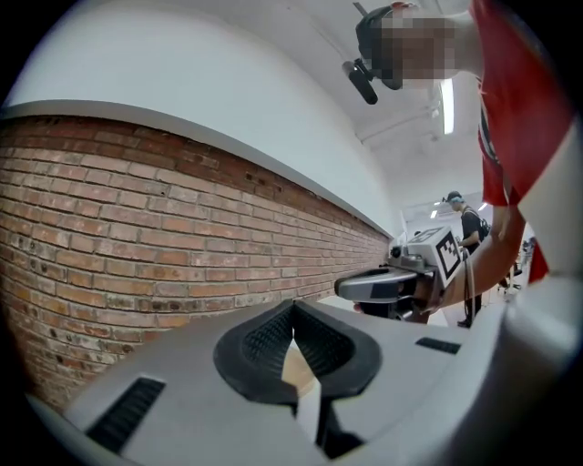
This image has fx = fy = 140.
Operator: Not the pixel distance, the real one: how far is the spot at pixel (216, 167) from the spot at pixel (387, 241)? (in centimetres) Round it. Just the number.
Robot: 330
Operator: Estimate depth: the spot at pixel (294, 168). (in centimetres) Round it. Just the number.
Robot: 69
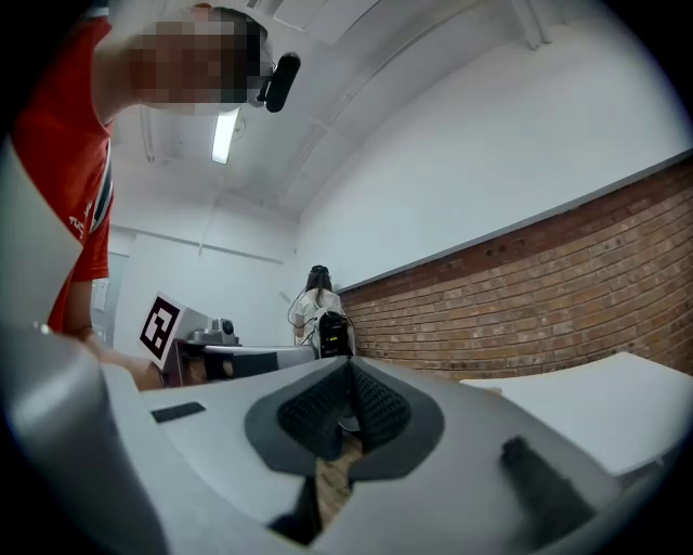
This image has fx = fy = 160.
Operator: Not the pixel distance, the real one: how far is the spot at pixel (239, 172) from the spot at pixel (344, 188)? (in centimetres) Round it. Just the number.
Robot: 179
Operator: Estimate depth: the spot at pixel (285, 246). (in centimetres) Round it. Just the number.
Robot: 279
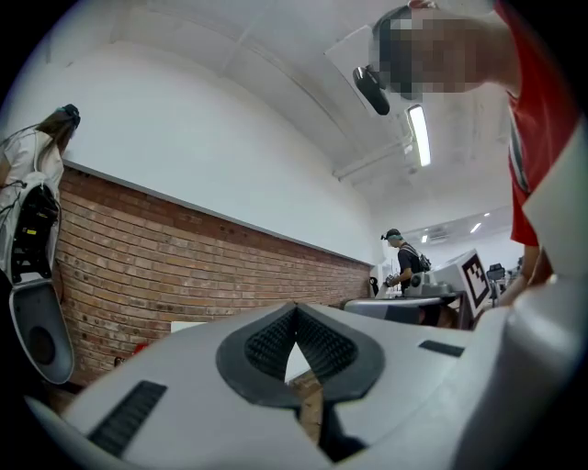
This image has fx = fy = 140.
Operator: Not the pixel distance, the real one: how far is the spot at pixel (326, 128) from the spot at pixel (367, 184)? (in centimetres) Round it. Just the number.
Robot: 176
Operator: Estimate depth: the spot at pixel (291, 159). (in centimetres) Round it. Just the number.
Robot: 156
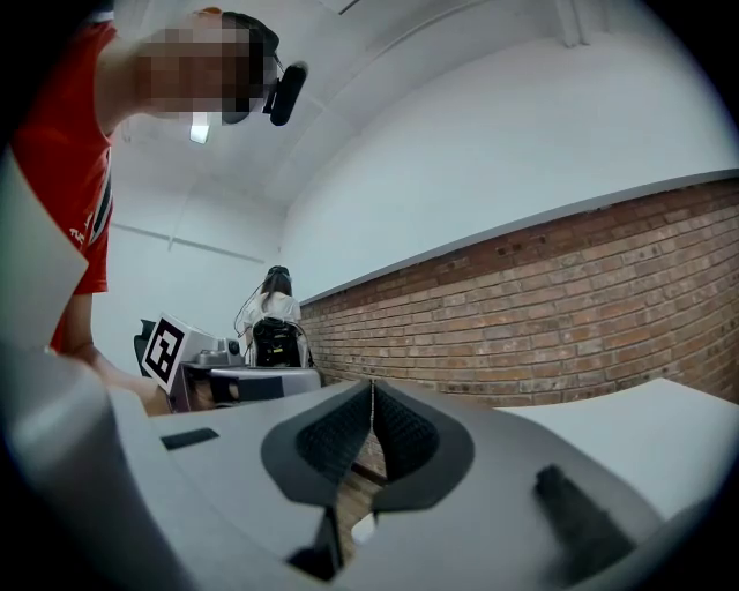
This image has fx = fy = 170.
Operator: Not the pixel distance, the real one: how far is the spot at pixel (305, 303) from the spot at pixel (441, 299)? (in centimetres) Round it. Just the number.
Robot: 136
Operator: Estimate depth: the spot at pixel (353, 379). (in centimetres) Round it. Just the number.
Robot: 120
